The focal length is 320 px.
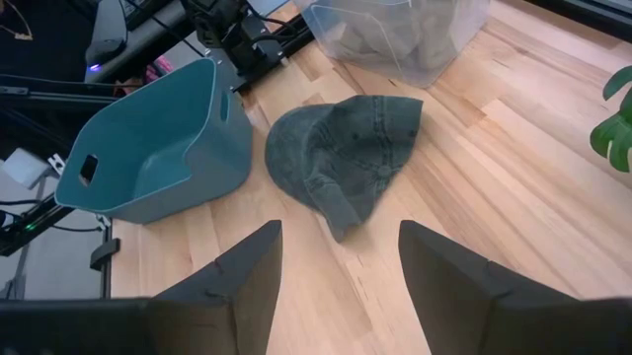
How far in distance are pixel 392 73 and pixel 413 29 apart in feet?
0.358

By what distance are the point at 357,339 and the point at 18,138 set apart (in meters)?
0.613

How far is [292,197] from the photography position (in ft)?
1.399

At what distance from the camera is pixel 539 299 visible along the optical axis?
0.190 feet

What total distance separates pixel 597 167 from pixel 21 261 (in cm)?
308.1

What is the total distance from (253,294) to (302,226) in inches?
12.97

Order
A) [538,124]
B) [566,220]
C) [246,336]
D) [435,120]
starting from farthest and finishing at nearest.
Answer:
[435,120], [538,124], [566,220], [246,336]

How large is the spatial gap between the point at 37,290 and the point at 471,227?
2591 mm

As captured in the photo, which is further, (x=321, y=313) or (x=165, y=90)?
(x=165, y=90)

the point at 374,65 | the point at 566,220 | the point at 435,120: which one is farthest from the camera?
the point at 374,65

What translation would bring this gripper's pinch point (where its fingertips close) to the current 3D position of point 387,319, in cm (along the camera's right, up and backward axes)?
(6.0, -11.5, -19.6)

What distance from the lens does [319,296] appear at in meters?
0.344

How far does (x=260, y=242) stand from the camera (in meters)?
0.086

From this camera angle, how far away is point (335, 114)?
391mm

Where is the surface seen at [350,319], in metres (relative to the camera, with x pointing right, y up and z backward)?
(0.036, -0.140, -0.318)

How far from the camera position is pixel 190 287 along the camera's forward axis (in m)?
0.061

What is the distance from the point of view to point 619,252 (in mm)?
258

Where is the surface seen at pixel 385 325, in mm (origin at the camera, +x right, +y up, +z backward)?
(68, -139, -302)

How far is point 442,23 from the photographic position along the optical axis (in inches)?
14.00

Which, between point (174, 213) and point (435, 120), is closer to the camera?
point (435, 120)

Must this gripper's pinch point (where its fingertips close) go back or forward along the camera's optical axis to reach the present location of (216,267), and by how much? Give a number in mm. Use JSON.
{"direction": "back", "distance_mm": 39}

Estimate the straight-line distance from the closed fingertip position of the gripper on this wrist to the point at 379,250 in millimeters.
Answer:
247

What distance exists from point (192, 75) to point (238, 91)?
11.8 centimetres

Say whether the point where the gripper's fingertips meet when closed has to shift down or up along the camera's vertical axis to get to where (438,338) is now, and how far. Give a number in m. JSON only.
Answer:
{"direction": "down", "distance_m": 0.022}

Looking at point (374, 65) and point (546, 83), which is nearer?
point (546, 83)

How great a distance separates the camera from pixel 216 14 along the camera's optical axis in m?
0.494

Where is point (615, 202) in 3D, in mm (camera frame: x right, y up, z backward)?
(263, -20, -276)
